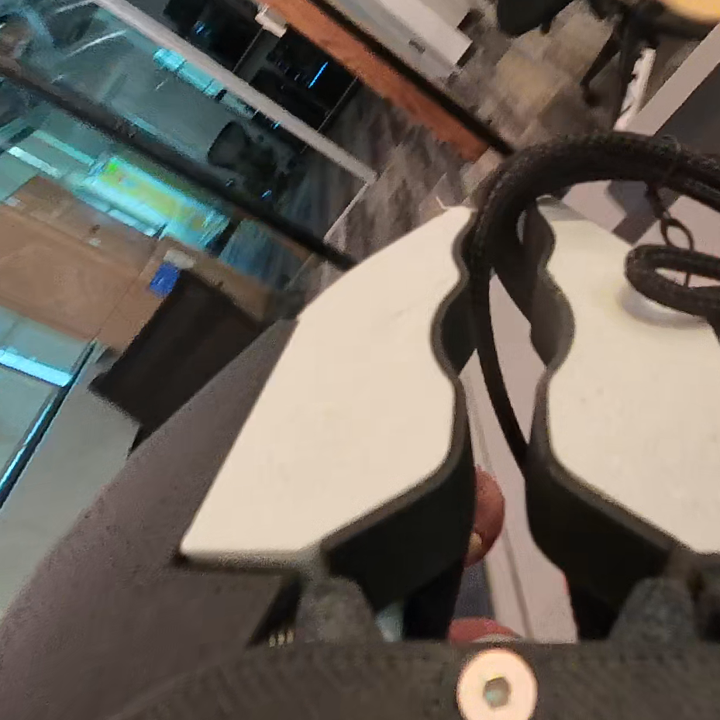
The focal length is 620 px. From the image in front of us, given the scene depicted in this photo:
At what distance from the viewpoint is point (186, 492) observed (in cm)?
7.8

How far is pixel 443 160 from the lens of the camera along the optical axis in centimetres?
334.1

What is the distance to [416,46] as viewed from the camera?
13.121 feet

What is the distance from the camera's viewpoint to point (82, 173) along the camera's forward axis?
526.6 cm

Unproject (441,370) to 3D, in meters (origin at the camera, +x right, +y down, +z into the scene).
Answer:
(0.012, 0.001, 0.085)

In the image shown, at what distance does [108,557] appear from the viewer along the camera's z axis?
0.243ft

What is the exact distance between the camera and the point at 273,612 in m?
0.067

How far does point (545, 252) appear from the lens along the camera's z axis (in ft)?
0.341

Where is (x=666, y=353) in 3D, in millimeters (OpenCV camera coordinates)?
(42, -1, 80)

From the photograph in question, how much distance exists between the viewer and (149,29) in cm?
378.3

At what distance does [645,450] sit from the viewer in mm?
70

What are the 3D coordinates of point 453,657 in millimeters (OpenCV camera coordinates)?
(9, 24, 55)
